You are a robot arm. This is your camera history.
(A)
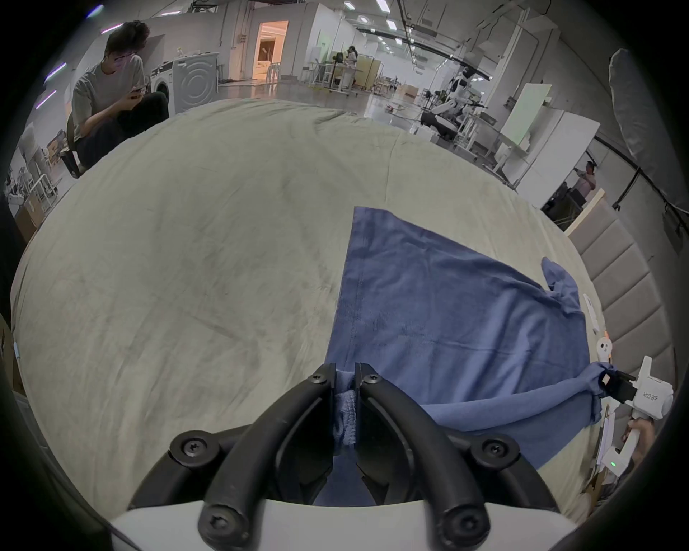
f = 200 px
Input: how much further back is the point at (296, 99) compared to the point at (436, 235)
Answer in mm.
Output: ~2383 millimeters
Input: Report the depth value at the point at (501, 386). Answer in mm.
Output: ~150 millimeters
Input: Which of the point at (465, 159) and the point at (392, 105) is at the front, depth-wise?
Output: the point at (465, 159)
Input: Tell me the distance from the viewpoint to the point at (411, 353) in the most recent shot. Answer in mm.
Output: ~163 millimeters
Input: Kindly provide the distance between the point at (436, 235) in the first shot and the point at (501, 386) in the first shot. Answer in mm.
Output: ~210 millimeters
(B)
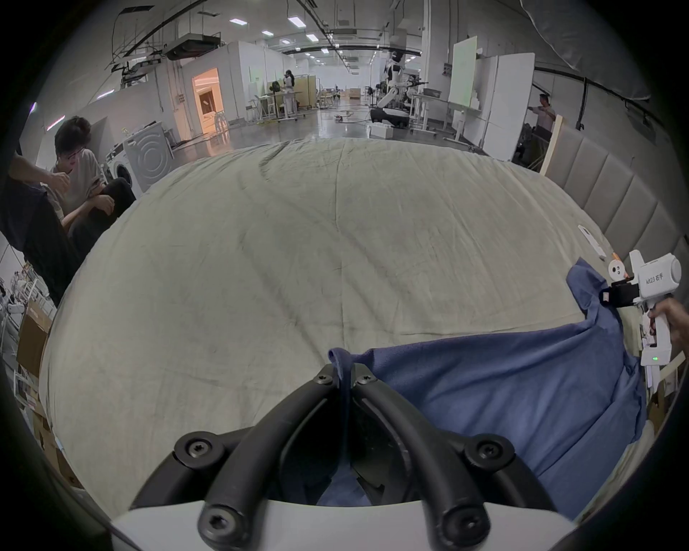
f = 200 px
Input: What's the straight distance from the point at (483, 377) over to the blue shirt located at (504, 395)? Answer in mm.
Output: ~33 millimeters
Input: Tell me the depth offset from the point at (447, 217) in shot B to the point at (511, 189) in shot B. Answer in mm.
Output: ~126 millimeters
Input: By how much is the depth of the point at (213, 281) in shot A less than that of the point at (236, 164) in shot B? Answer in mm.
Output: 379 millimeters
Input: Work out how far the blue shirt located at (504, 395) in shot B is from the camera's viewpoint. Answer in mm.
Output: ~131 millimeters
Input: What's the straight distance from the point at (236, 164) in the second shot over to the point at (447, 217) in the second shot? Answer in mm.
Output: ~633 millimeters
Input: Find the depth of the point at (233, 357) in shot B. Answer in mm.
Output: ~175 millimeters
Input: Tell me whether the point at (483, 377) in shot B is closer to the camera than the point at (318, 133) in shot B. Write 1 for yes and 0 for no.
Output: 1
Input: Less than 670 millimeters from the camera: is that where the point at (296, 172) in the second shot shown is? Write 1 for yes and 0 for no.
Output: 1
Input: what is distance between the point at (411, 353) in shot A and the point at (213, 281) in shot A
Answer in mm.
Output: ~188 millimeters
